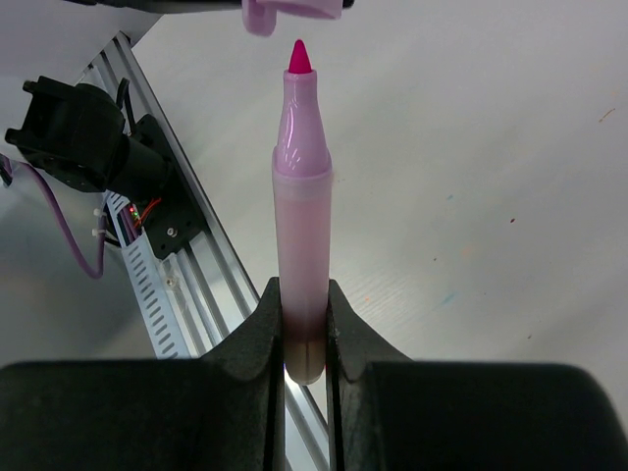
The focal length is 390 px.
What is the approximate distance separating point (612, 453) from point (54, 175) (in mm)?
416

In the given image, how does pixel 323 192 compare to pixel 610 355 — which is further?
pixel 610 355

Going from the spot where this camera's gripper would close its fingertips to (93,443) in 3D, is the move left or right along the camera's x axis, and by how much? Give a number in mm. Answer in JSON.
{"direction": "left", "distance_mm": 16}

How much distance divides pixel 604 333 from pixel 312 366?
21.8cm

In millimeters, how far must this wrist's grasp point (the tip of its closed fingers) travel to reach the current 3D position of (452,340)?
173

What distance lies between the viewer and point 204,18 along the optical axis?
51.3 centimetres

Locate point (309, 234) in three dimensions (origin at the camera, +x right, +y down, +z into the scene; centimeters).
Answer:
(-0.1, -0.1, 9.5)

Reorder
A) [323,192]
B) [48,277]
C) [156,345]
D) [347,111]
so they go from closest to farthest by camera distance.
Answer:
[323,192], [347,111], [156,345], [48,277]

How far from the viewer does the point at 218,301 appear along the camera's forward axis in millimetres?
378

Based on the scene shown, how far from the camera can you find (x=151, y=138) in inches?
18.54

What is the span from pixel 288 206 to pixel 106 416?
6.4 cm

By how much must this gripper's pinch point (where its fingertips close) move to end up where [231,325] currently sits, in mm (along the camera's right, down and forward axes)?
(-75, 63, 215)

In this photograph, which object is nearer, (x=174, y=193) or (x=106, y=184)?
(x=106, y=184)

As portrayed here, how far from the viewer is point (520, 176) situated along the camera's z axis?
0.28 meters

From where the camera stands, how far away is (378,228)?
324 millimetres

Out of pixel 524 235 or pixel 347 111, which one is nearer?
pixel 524 235

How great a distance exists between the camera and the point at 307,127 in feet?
0.27

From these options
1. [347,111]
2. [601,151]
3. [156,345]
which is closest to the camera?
[601,151]

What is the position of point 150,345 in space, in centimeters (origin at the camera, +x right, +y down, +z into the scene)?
(-17.0, 11.5, 40.1)

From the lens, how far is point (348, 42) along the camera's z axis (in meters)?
0.39

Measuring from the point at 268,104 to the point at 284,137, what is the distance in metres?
0.36

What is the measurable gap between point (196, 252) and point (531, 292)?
1.017 ft

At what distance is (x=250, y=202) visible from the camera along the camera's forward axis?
0.39 meters

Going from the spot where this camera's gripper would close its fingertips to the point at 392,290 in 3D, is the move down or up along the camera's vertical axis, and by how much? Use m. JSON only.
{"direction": "down", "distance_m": 0.023}

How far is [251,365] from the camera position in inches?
2.86

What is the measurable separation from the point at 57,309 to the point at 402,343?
17.25 inches

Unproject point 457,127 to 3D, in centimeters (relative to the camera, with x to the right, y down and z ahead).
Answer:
(12.1, -9.1, 31.6)
